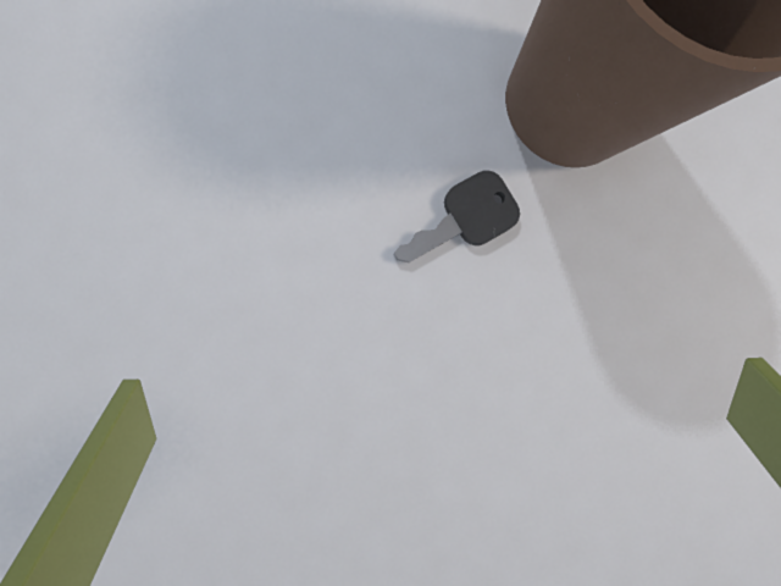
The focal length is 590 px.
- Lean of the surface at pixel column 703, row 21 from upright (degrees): 7°
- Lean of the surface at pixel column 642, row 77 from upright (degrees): 7°
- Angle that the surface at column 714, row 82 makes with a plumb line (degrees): 7°
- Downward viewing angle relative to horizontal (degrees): 78°
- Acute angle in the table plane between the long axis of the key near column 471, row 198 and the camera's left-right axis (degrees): 31°
